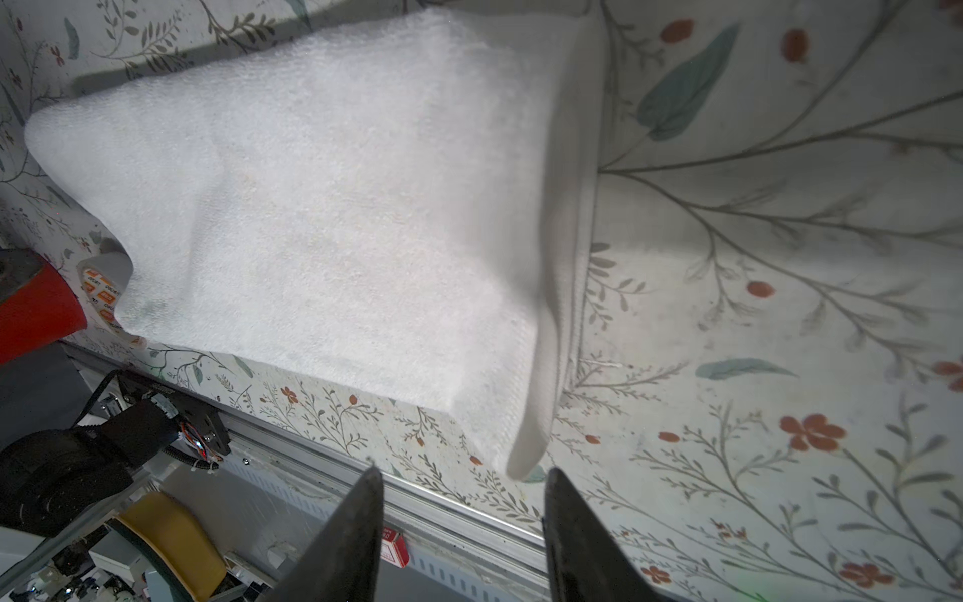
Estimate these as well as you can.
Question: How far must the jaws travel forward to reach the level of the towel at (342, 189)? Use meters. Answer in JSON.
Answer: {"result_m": 0.090}

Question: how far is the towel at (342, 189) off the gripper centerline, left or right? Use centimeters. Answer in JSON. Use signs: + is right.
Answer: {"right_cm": -5.2}

